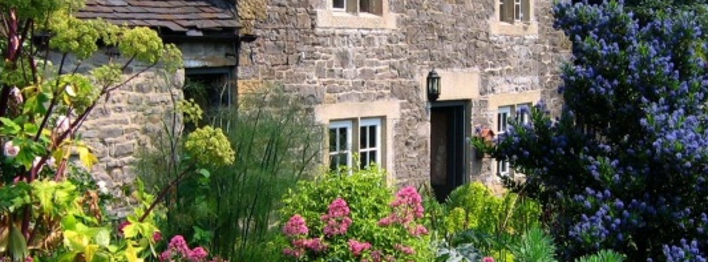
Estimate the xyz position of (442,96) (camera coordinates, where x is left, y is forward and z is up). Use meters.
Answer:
(-1.22, 15.09, 0.47)

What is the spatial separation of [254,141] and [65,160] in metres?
2.78

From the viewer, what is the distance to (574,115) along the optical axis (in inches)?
359

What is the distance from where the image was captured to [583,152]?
348 inches

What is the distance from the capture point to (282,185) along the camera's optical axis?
313 inches

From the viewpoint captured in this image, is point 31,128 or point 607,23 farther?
point 607,23

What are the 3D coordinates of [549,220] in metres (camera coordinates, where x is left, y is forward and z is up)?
(-1.65, 9.31, -0.75)

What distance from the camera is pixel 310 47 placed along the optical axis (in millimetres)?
12549

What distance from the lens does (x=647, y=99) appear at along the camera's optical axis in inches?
347

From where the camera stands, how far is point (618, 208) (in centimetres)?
839

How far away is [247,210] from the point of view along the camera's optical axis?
7677mm

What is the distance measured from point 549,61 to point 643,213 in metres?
9.81

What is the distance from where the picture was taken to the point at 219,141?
19.1 feet

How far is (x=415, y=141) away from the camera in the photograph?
47.9ft

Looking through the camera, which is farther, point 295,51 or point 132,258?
point 295,51

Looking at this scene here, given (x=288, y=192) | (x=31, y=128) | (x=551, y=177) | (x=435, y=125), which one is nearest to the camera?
(x=31, y=128)

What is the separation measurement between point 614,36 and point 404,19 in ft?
17.1

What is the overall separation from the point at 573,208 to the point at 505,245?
745mm

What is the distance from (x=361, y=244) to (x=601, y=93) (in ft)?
10.2

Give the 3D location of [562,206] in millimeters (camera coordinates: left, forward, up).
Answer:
(-1672, 8835, -607)

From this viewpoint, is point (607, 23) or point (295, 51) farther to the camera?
point (295, 51)

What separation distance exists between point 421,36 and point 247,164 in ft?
22.7

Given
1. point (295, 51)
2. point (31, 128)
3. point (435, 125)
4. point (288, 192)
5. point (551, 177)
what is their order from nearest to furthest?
1. point (31, 128)
2. point (288, 192)
3. point (551, 177)
4. point (295, 51)
5. point (435, 125)
